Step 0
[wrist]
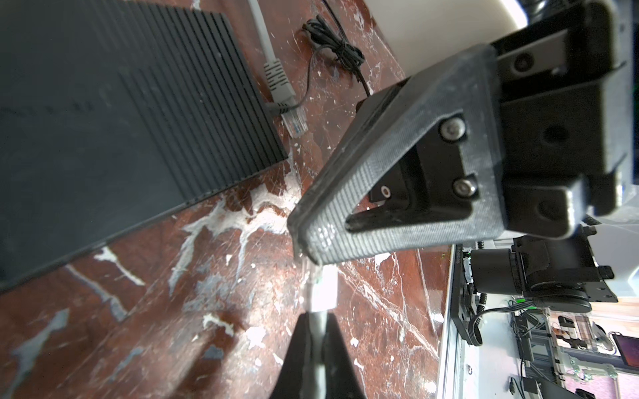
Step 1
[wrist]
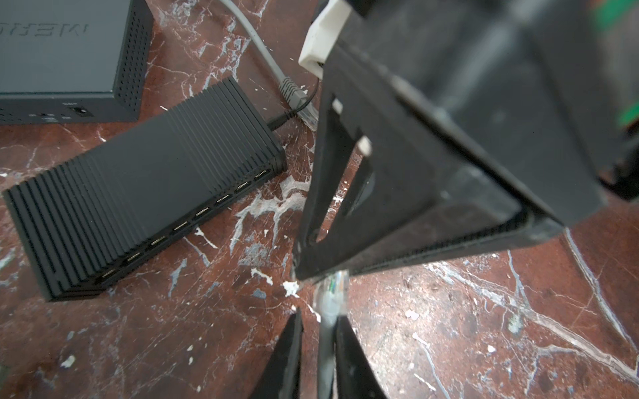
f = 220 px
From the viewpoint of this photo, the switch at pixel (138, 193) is 128 mm away.
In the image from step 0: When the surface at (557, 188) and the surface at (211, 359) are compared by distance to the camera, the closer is the surface at (557, 188).
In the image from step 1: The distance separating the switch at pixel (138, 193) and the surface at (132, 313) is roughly 68 mm.
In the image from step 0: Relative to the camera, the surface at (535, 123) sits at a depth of 76 mm.
